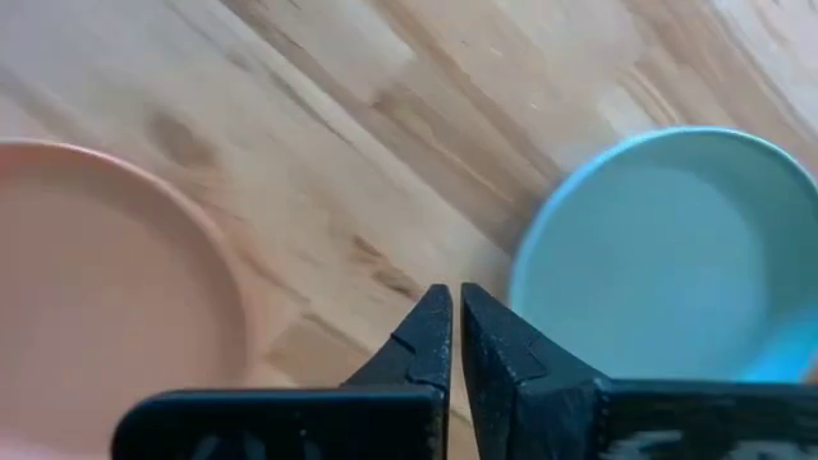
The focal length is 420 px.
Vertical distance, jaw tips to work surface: 12cm.
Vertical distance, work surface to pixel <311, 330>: 0cm.
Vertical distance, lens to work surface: 22cm.
